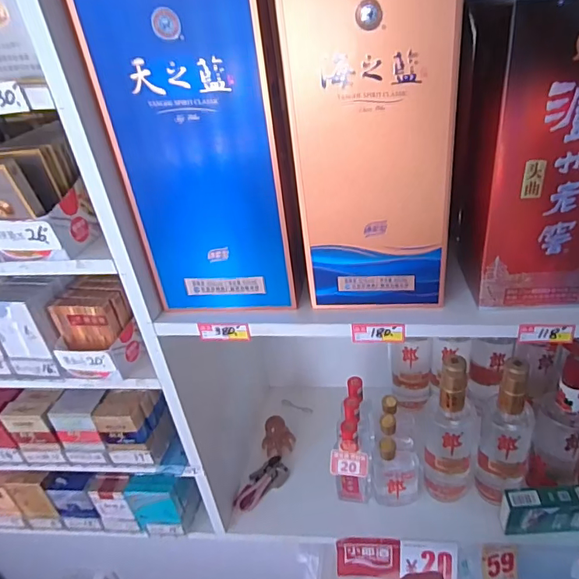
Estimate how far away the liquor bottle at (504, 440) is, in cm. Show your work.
Opposite edges: (515, 358), (498, 504)
Real span ≈ 21.0 cm
Apparent span = √((515 - 498)² + (504 - 358)²) = 147 px
Focal length ≈ 450 px
Distance from the camera = focal length · real span / apparent span = 450 · 21.0 / 147 = 64.3 cm
